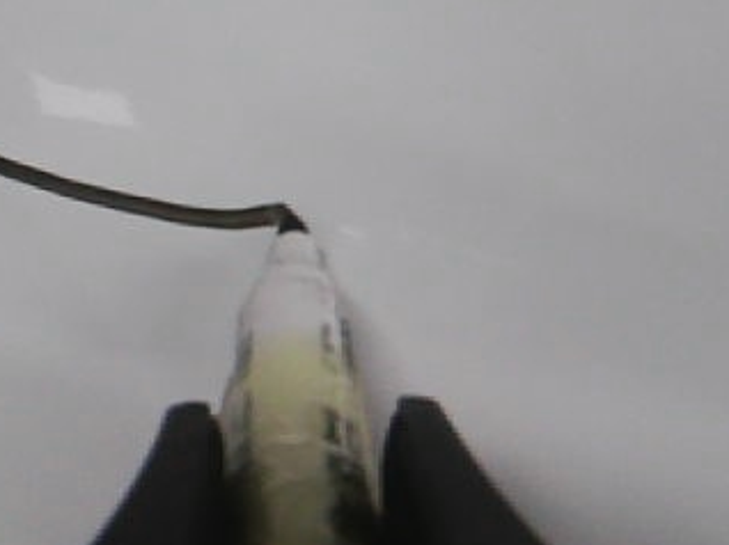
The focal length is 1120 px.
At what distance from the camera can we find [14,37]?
7.28 inches

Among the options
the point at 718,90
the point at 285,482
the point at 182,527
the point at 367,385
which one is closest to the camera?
the point at 182,527

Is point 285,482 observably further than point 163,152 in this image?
No

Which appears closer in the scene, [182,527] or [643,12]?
[182,527]

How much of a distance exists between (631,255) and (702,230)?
0.01m

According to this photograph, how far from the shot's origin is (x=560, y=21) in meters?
0.16

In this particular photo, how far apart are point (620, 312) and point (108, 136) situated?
0.281 ft

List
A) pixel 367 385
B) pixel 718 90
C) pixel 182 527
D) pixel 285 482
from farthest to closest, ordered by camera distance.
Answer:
pixel 367 385 > pixel 718 90 > pixel 285 482 > pixel 182 527

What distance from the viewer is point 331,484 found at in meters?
0.12

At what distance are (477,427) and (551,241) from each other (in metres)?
0.03

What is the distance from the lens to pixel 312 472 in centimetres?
11.8

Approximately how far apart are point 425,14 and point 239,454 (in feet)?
0.24

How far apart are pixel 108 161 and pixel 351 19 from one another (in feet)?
0.16

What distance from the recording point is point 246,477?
4.55 inches

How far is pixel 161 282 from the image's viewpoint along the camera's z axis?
0.18 meters

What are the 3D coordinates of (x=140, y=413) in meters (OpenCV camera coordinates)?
(-0.038, 0.024, 0.190)

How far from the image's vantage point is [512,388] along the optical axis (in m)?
0.17

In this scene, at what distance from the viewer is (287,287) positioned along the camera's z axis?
0.485 ft

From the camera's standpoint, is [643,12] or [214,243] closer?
[643,12]

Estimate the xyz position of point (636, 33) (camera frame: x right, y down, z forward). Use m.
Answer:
(0.037, -0.033, 0.155)

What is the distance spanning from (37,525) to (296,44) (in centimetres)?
9.8

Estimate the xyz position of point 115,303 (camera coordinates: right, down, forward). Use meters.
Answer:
(-0.042, 0.005, 0.188)

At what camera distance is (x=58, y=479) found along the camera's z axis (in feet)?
0.65
